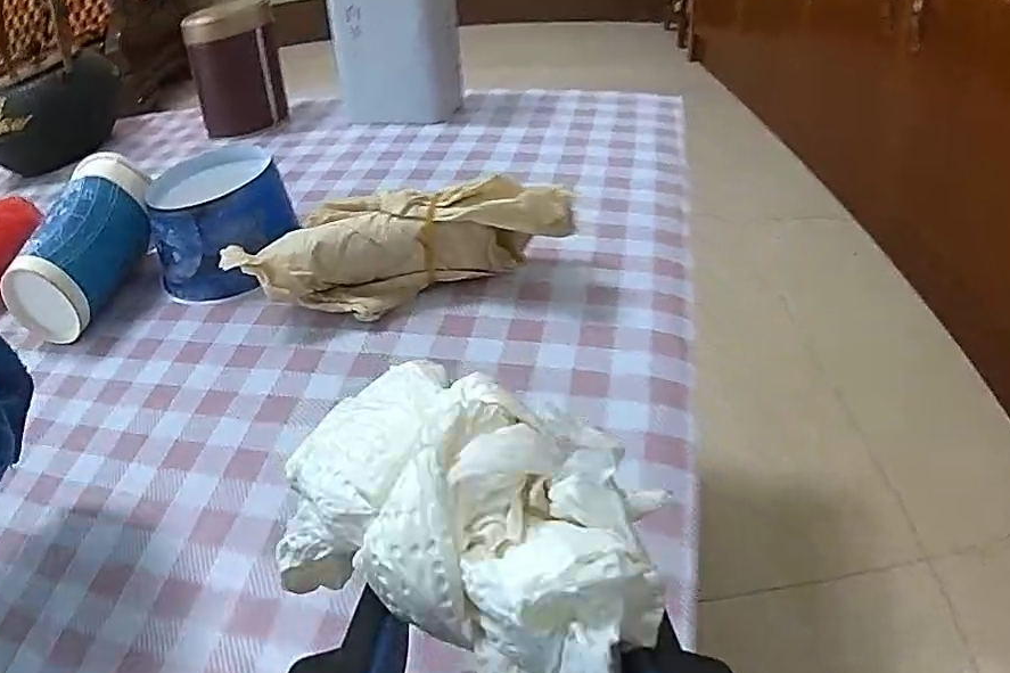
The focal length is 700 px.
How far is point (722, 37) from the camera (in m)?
1.759
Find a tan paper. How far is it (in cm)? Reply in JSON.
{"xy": [361, 256], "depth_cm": 28.5}
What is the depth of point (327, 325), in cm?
29.9
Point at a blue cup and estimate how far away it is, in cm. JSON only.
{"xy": [222, 199], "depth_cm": 29.1}
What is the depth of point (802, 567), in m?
0.717
